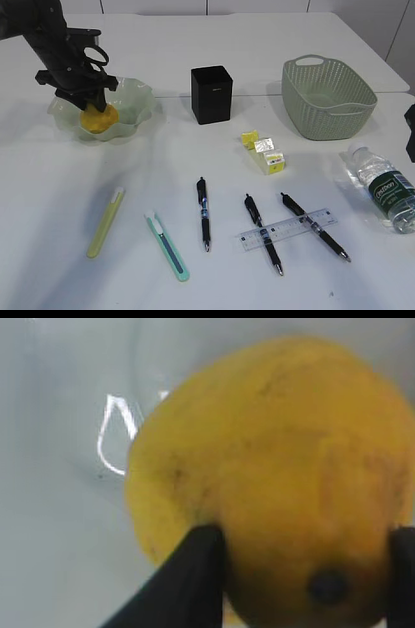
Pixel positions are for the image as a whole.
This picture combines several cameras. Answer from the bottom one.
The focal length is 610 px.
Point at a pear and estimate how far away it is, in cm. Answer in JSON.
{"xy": [280, 487], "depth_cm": 10.7}
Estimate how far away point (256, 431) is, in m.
0.12
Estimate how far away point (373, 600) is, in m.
0.11
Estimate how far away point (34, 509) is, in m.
0.17
